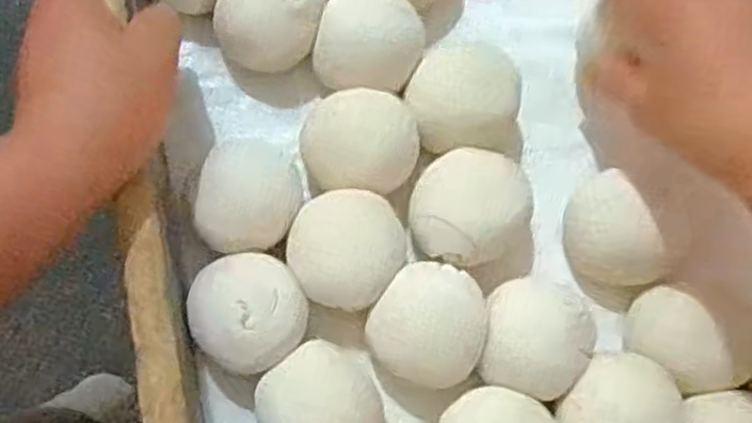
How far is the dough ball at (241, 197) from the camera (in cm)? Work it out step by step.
Endpoints: (248, 138), (248, 252)
Real size ≈ 5.4 cm
Apparent size = 252 - 138 = 114 px
Focal length ≈ 760 px
Depth = focal length * real size / apparent size = 760 * 5.4 / 114 = 36.0 cm
